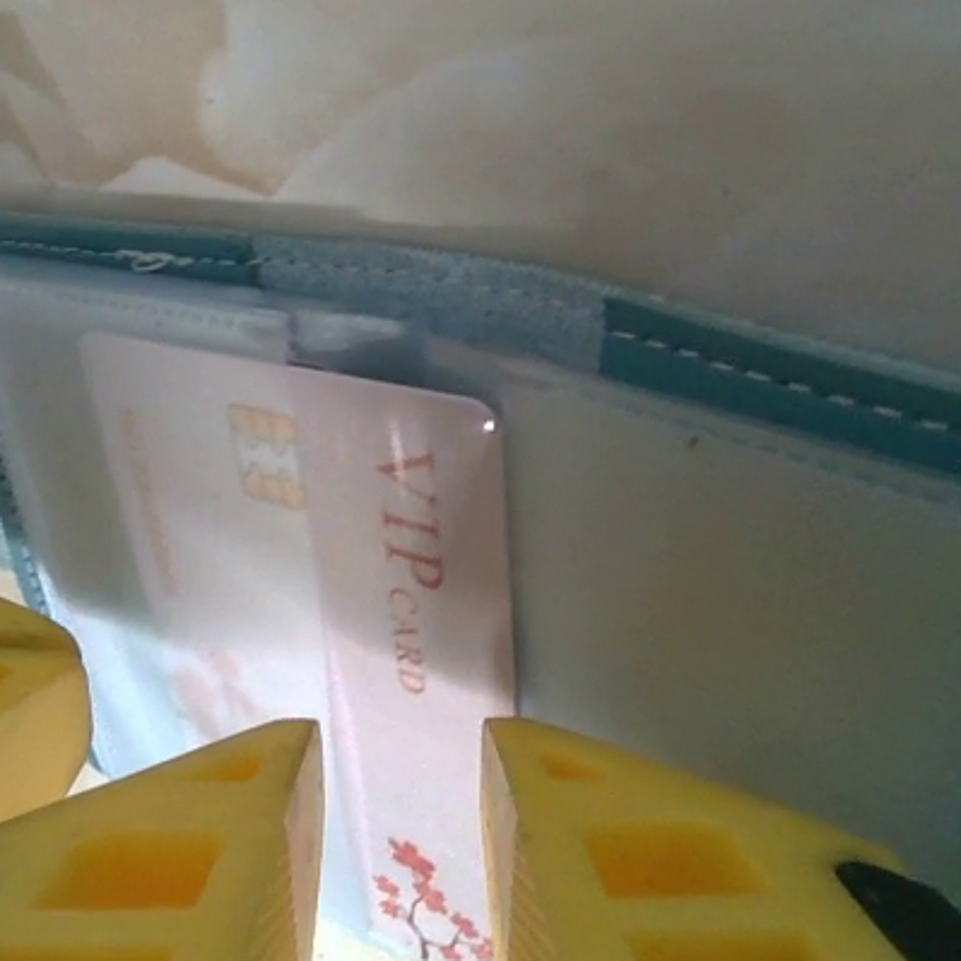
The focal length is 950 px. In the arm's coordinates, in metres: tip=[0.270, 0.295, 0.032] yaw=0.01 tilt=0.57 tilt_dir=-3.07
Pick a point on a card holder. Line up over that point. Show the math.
Card holder: pixel (839, 581)
Where the gripper would land: (467, 684)
Error right in the picture ≈ 0.032 m
Error up in the picture ≈ 0.024 m
Picture right, in the arm's axes = (cos(yaw), sin(yaw)) = (cos(0.01), sin(0.01)) = (1.000, 0.010)
Picture up, in the arm's axes = (-sin(yaw), cos(yaw)) = (-0.010, 1.000)
Move = error right × picture right + error up × picture up = 0.032 × (1.000, 0.010) + 0.024 × (-0.010, 1.000) = (0.032, 0.024) m
Goal = tip + move = (0.270, 0.295) + (0.032, 0.024) = (0.302, 0.319) m
Length of the move = √(0.032² + 0.024²) = 0.040 m
Already lined up (within 0.02 m)? 0.040 ≥ 0.02, so no
